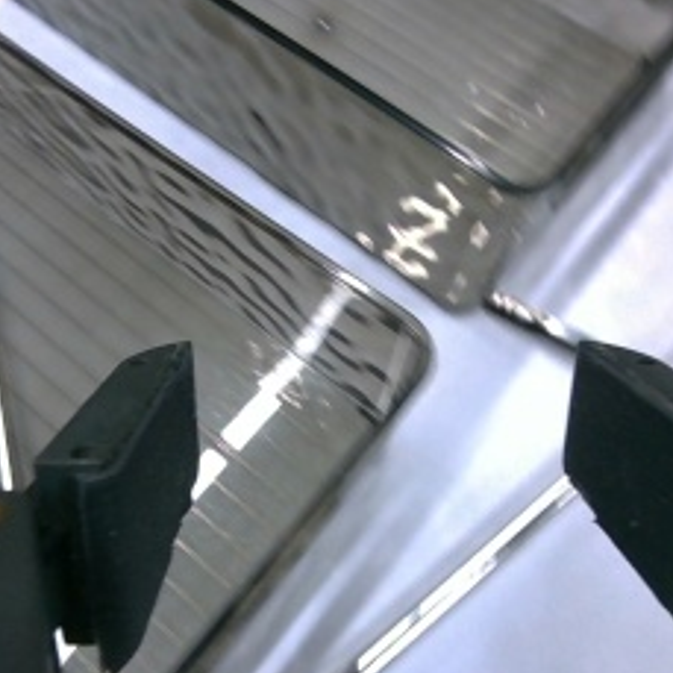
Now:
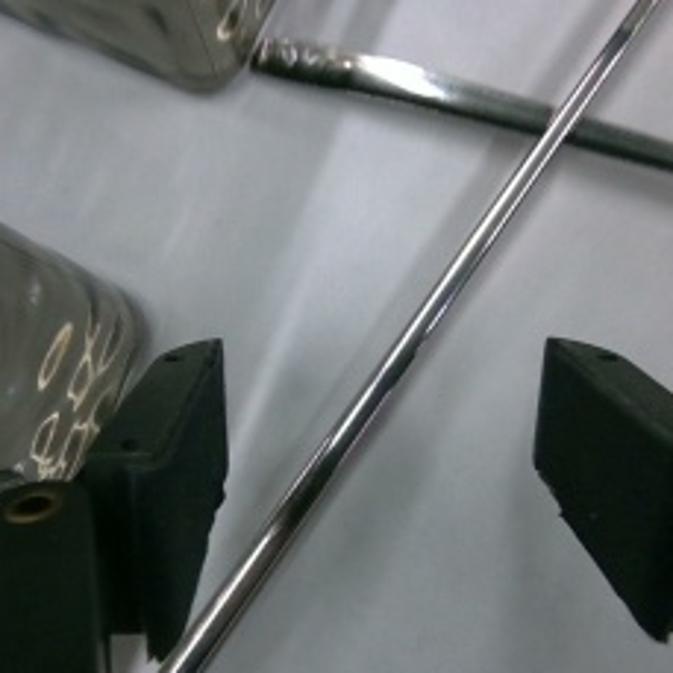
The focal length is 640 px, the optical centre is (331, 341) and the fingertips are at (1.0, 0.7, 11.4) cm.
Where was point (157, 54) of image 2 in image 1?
[430, 282]
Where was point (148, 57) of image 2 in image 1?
[424, 284]
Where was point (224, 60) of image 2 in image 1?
[471, 295]
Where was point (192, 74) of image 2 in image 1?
[449, 300]
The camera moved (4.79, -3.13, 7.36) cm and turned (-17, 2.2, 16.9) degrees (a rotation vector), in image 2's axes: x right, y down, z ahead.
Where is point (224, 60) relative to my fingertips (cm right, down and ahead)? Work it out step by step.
In image 1: (471, 295)
Lens distortion: small
Corrected for the turn = (471, 295) rotated by (17, -2.2, -16.9) degrees = (405, 59)
Shift in x = 405 − 224 = 181 px
Pixels from centre = 405 − 331 = 74 px
Depth = (focal length × move right − pixels from centre × move ahead) / shift = (640 × 4.79 − 74 × 7.36) / 181 = (3065.6 − 544.64) / 181 = 2520.96 / 181 = 13.9 cm
Right of the camera = (x − centre x) × depth / focal length = (224 − 331) × 13.9 / 640 = -2.3 cm
Down from the camera = (y − centre y) × depth / focal length = (60 − 341) × 13.9 / 640 = -6.1 cm
Offset = (right, down, depth) − fingertips = (-2.3, -6.1, 13.9) − (1.0, 0.7, 11.4) = (-3.3, -6.8, 2.5) cm
Between the fingers? no
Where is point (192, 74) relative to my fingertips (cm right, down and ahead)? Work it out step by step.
In image 1: (449, 300)
Lens distortion: small
Corrected for the turn = (449, 300) rotated by (17, -2.2, -16.9) degrees = (384, 71)
Shift in x = 384 − 192 = 192 px
Pixels from centre = 384 − 331 = 53 px
Depth = (focal length × move right − pixels from centre × move ahead) / shift = (640 × 4.79 − 53 × 7.36) / 192 = (3065.6 − 390.08) / 192 = 2675.52 / 192 = 13.9 cm
Right of the camera = (x − centre x) × depth / focal length = (192 − 331) × 13.9 / 640 = -3.0 cm
Down from the camera = (y − centre y) × depth / focal length = (74 − 341) × 13.9 / 640 = -5.8 cm
Offset = (right, down, depth) − fingertips = (-3.0, -5.8, 13.9) − (1.0, 0.7, 11.4) = (-4.0, -6.5, 2.5) cm
Between the fingers? no
